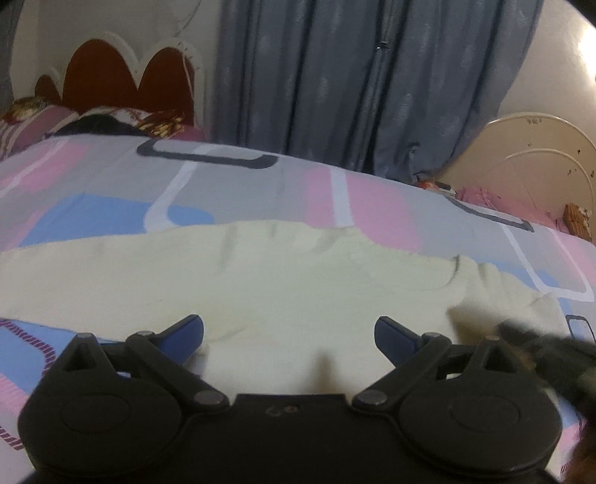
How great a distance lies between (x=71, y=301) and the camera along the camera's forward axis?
0.633 ft

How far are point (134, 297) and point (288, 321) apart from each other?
13.7 centimetres

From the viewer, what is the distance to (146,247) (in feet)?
0.849

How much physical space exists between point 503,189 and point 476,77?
0.650 m

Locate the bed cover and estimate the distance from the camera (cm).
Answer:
(112,186), 33.4 cm

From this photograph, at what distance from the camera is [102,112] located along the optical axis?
865 millimetres

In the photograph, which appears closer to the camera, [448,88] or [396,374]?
[396,374]

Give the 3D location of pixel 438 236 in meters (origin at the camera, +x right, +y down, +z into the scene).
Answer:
(0.209, -0.019, 0.356)

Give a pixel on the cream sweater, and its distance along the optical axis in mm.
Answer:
(261,283), 253 mm

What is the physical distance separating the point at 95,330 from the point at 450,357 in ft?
0.800

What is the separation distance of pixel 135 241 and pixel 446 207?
1.535 feet

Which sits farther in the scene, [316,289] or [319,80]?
[319,80]

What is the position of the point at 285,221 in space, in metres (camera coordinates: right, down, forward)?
(-0.008, -0.033, 0.318)

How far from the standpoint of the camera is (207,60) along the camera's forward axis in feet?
3.303

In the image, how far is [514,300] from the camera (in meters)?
0.273

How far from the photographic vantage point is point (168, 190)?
1.130 feet

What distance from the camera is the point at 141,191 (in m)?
0.334

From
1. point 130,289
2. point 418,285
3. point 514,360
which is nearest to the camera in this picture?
point 514,360

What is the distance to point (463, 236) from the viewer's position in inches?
14.47
